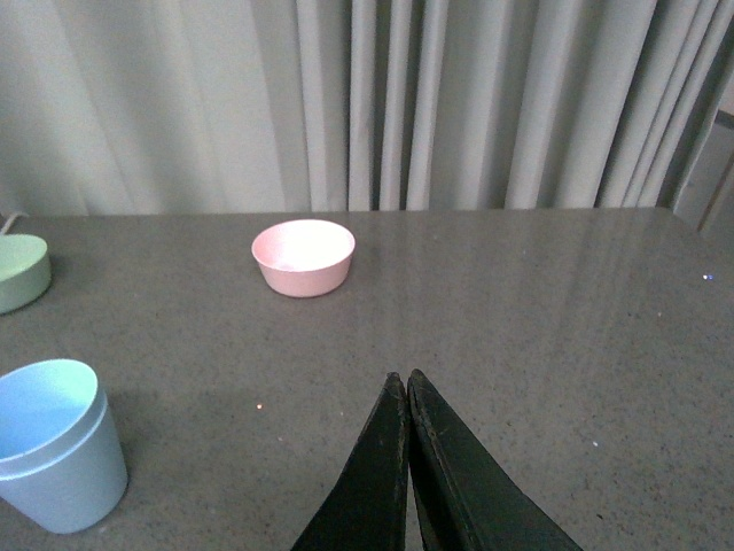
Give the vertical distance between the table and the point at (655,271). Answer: 0 mm
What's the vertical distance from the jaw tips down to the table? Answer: 229 mm
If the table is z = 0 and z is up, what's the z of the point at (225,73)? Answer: 198 mm
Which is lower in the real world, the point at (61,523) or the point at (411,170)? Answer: the point at (61,523)
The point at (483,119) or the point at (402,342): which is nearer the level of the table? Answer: the point at (402,342)
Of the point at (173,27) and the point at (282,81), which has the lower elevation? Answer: the point at (282,81)
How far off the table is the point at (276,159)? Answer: 83 mm
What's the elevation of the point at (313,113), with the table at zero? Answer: 149 mm
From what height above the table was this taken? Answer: 304 mm
